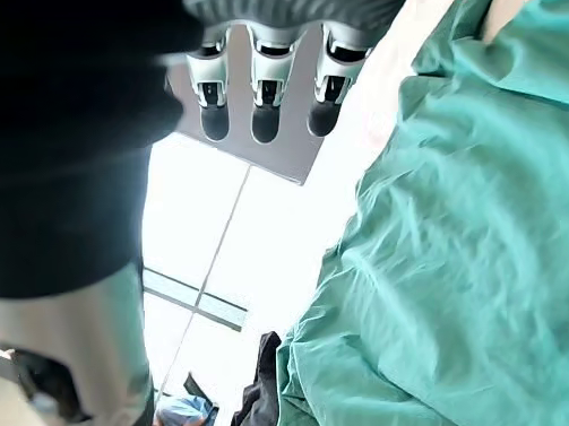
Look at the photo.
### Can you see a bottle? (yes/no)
no

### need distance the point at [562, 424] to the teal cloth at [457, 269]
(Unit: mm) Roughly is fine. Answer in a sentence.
The direct distance between the point at [562, 424] and the teal cloth at [457, 269] works out to 96 millimeters.

